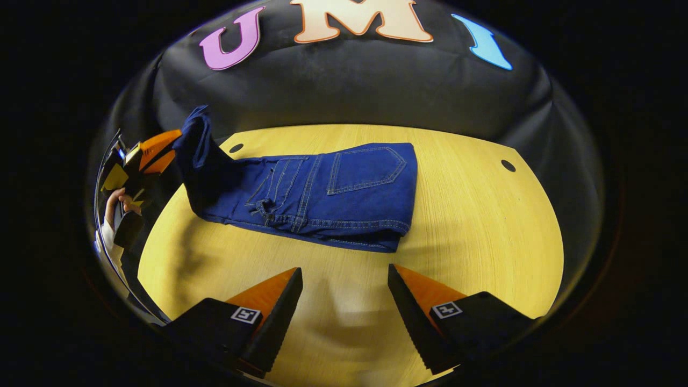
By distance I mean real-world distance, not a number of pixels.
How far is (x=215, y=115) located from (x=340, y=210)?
697 millimetres

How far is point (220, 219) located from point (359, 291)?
0.983 feet

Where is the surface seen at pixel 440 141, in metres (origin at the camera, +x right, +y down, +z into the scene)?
(0.272, -0.182, 0.415)

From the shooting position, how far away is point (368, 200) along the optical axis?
0.230m

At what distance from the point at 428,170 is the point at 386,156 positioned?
125mm

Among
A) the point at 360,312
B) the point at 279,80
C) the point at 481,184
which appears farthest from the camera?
the point at 279,80

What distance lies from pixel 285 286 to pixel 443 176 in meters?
0.353

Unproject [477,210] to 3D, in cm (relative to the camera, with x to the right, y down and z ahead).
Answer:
(24.4, 2.8, 25.0)

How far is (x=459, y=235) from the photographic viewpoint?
22.6 centimetres

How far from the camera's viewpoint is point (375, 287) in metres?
0.193

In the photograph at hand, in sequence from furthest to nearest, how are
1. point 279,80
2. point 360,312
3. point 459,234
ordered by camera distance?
point 279,80 → point 459,234 → point 360,312

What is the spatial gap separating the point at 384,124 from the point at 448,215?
1.244 feet

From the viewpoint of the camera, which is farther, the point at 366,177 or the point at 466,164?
the point at 466,164

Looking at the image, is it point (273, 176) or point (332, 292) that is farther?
point (273, 176)

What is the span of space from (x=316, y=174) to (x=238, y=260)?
0.214 m

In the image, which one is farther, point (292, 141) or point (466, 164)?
point (292, 141)

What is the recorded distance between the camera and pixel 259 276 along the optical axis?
211 millimetres

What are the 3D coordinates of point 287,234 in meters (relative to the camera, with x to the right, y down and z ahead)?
(-0.093, 0.067, 0.259)

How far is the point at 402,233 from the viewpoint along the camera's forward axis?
199 millimetres

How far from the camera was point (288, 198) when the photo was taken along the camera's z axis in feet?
0.836

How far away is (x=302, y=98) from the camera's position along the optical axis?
435 millimetres

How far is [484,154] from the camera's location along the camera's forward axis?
36.3 centimetres

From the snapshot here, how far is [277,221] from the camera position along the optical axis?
23.5 centimetres
